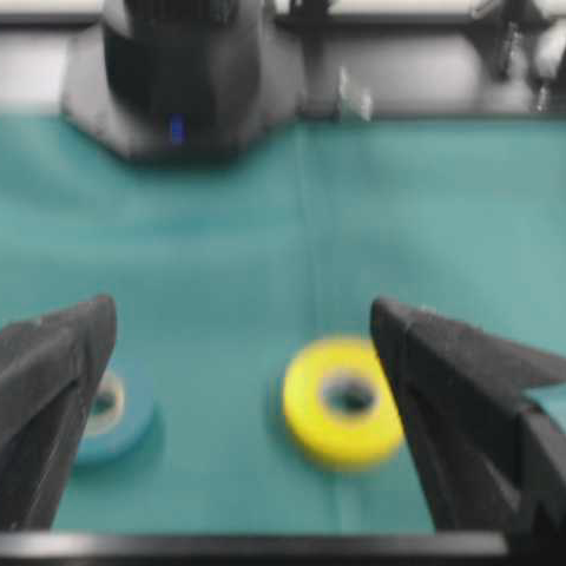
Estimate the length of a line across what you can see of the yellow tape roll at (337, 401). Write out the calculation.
Actual size ≈ 7.7 cm
Edge pixels: (316, 342), (359, 466)
Size in the image = √((359 - 316)² + (466 - 342)²) = 131 px
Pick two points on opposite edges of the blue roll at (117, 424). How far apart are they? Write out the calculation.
Actual size ≈ 5.4 cm
Edge pixels: (105, 462), (135, 373)
Size in the image = √((135 - 105)² + (462 - 373)²) = 94 px
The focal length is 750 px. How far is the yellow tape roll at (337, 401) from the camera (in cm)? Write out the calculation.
Depth = focal length · actual size / size in the image = 750 · 7.7 / 131 = 44.1 cm
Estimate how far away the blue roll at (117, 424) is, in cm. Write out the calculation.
Depth = focal length · actual size / size in the image = 750 · 5.4 / 94 = 43.1 cm
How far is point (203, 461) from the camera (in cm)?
43.1
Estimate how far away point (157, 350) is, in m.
0.47
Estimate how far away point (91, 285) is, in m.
0.50
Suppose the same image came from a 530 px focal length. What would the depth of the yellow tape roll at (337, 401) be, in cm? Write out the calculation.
Depth = focal length · actual size / size in the image = 530 · 7.7 / 131 = 31.2 cm
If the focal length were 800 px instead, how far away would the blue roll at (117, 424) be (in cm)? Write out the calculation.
Depth = focal length · actual size / size in the image = 800 · 5.4 / 94 = 46.0 cm
